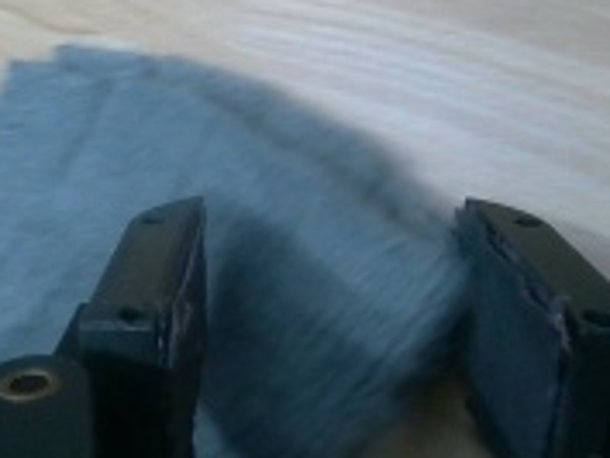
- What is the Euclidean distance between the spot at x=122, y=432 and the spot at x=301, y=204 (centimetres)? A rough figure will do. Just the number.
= 4
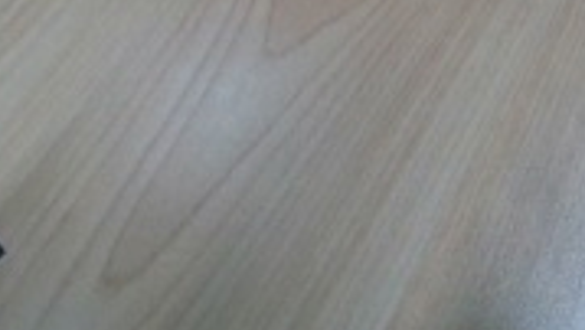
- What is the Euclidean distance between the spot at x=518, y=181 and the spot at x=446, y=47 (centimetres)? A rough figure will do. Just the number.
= 3
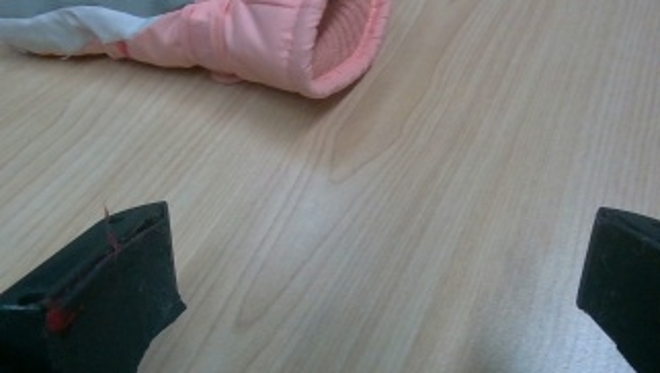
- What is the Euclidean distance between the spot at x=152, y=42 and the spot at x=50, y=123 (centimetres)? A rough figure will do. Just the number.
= 6
